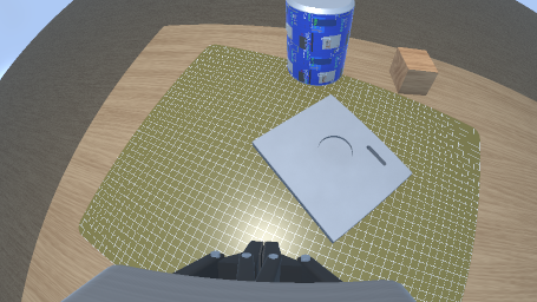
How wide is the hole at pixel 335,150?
roughly 3.6 cm

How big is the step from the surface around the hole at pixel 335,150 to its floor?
roughly 0.3 cm

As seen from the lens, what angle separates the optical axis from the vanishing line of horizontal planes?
roughly 59°

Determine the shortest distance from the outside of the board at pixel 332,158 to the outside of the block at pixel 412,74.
roughly 8.3 cm

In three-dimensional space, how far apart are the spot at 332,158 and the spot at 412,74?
roughly 15.1 cm

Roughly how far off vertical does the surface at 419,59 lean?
roughly 90°

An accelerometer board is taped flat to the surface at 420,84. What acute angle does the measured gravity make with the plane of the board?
roughly 0°

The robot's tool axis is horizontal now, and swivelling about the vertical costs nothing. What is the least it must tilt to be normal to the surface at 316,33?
roughly 0°

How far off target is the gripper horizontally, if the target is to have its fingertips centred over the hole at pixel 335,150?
roughly 13.1 cm

